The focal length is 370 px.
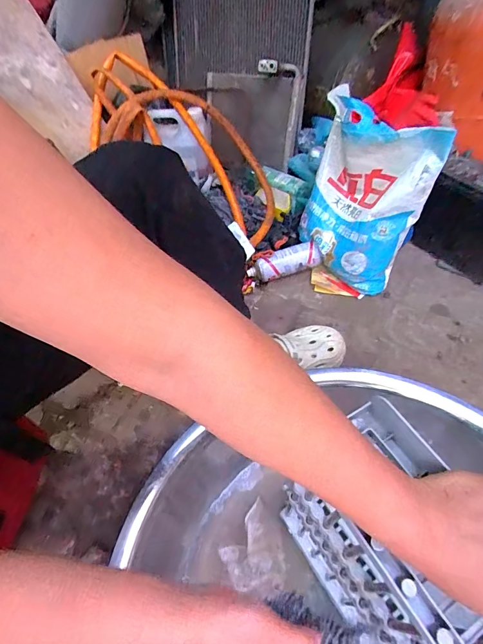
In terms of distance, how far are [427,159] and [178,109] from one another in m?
0.62

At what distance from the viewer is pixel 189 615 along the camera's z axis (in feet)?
1.03

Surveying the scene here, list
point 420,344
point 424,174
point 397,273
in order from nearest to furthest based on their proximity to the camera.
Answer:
1. point 424,174
2. point 420,344
3. point 397,273

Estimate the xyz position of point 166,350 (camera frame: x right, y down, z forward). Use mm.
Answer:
(-39, 15, 190)

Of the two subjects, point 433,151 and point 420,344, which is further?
point 420,344

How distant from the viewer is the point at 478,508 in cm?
25.7

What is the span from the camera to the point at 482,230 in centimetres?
82.8

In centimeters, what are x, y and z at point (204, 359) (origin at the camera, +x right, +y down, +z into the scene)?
(-2.0, 2.0, 19.5)

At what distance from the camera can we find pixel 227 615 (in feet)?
1.04

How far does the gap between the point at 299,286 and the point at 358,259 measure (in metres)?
0.15

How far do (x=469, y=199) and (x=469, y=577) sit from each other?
803 mm

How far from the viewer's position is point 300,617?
347 mm

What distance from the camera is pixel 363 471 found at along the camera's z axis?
236 millimetres

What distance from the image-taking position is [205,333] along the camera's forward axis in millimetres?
193

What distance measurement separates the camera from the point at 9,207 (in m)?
0.14

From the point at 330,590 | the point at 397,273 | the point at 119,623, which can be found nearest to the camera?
the point at 119,623

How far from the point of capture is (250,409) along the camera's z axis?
20.7 centimetres

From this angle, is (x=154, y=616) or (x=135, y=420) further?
(x=135, y=420)

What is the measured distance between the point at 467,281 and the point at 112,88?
1003mm

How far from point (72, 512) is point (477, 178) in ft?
3.45

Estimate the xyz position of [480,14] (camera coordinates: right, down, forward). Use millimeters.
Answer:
(471, -608, 722)

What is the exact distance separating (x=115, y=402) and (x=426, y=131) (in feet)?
2.55

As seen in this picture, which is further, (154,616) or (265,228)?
(265,228)
